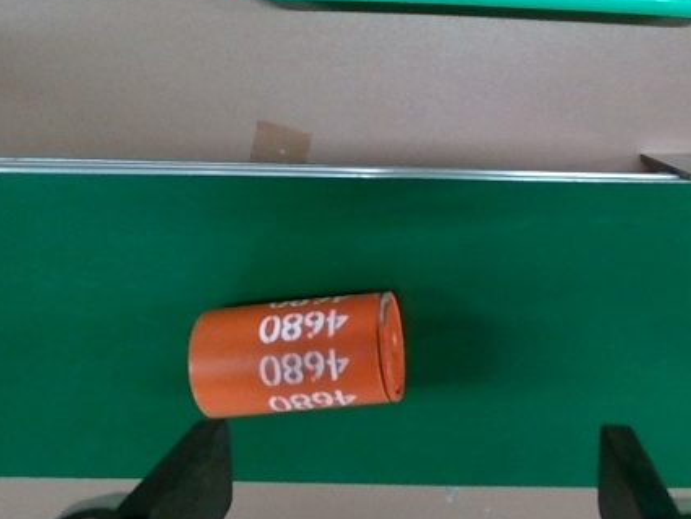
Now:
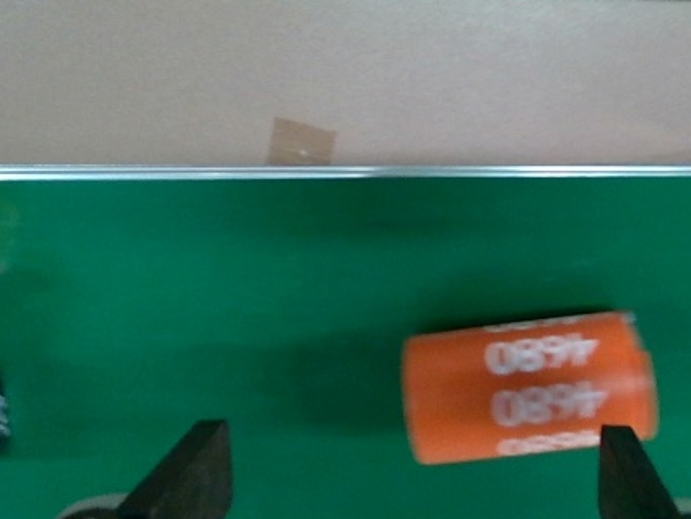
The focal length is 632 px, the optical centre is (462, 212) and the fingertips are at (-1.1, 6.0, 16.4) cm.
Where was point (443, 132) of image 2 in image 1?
[405, 136]
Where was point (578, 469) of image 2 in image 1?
[519, 433]
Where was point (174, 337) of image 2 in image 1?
[164, 312]
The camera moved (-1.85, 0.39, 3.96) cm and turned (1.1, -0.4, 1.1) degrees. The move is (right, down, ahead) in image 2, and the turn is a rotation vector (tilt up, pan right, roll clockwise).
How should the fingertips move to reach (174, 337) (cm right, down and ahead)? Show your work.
In image 1: (164, 312)
Lens distortion: small
With the camera's turn undone = (164, 312) rotated by (-1.1, 0.4, -1.1) degrees = (170, 330)
Shift in y = 330 − 337 = -7 px, too small to triangulate
Depth by eye ≈ 23.7 cm
Right of the camera = (x − centre x) × depth / focal length = (174 − 462) × 23.7 / 632 = -10.8 cm
Down from the camera = (y − centre y) × depth / focal length = (337 − 212) × 23.7 / 632 = 4.7 cm
From the fingertips = (right, down, depth) − fingertips = (-10.8, 4.7, 23.7) − (-1.1, 6.0, 16.4) = (-9.7, -1.3, 7.3) cm
Between the fingers? no
